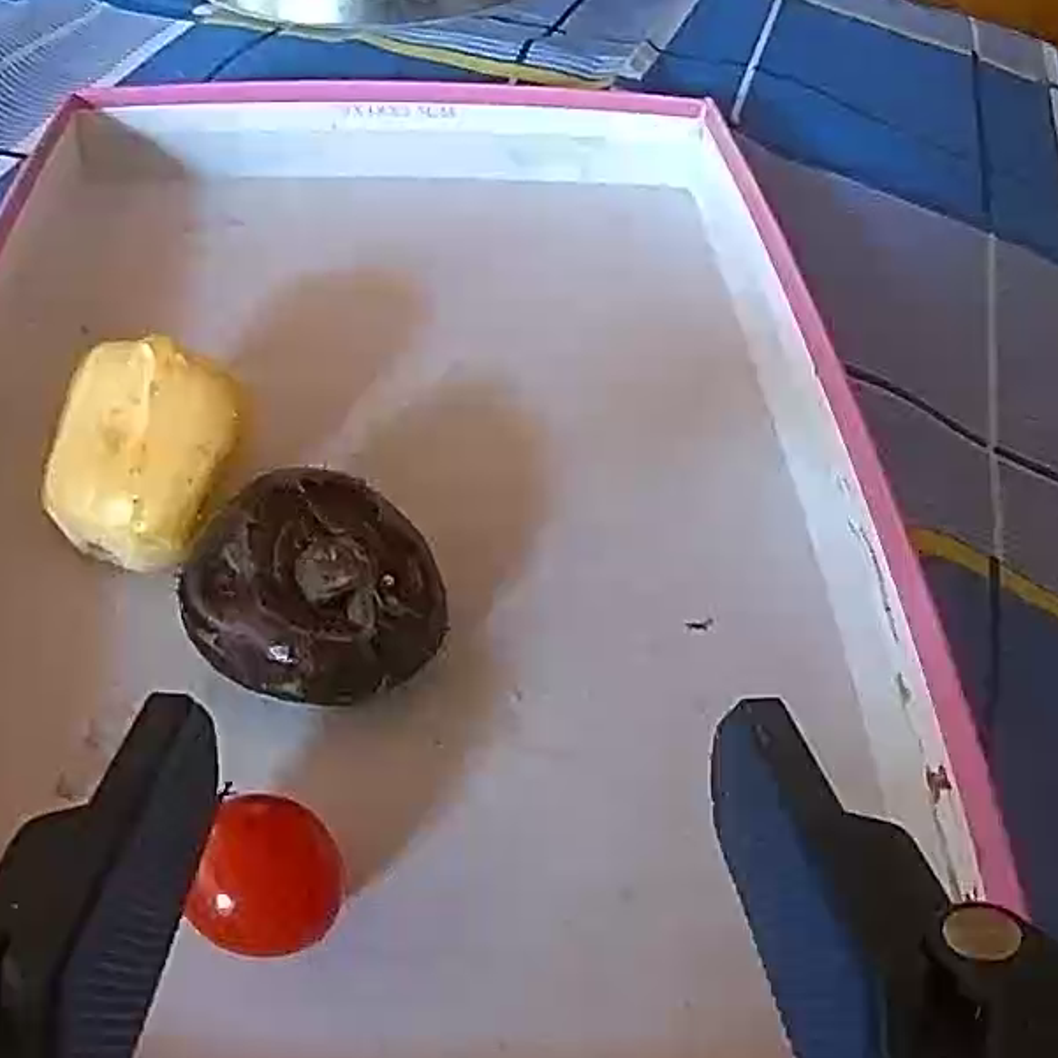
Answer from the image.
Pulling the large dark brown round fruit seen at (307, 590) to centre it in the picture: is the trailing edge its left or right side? left
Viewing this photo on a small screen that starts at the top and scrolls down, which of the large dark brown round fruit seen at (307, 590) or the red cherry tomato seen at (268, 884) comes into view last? the red cherry tomato
